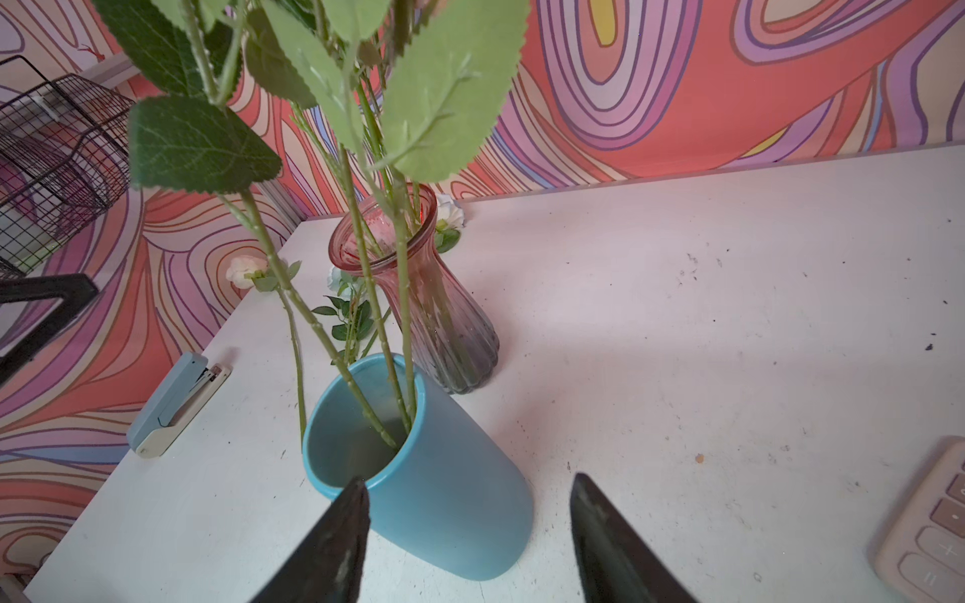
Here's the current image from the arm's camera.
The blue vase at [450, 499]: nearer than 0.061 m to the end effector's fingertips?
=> No.
